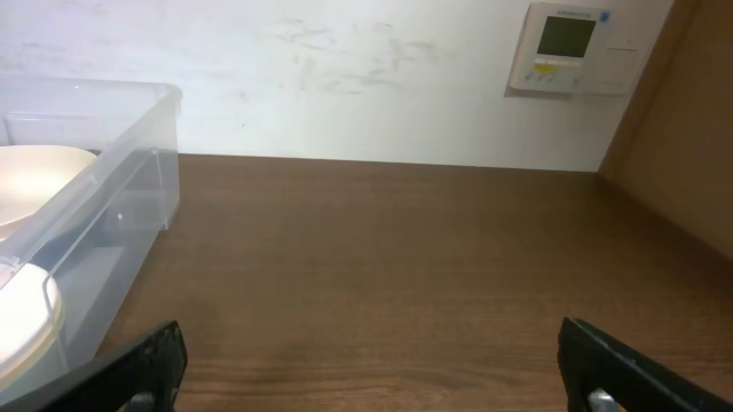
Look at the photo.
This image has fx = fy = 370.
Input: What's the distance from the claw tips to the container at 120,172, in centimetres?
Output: approx. 25.4 centimetres
